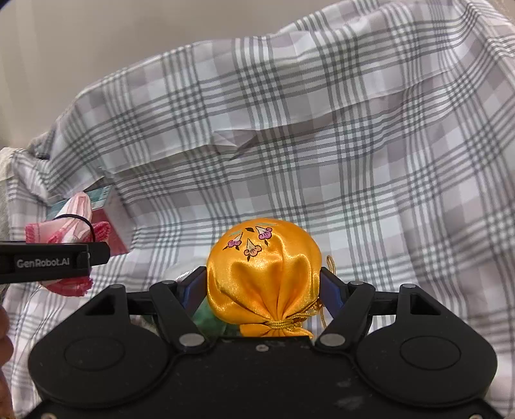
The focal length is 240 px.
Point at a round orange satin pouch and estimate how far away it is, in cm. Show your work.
Pixel: (262, 267)
Endpoints: (206, 276), (319, 279)
Apparent span = sqrt((319 - 206)^2 + (279 - 276)^2) = 113 px
Physical span: about 5.9 cm
Distance = focal length * physical span / apparent span = 240 * 5.9 / 113 = 12.5 cm
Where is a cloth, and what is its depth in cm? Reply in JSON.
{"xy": [72, 226], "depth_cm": 14.4}
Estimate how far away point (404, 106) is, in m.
0.236
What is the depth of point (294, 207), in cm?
32.5
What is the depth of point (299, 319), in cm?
11.4
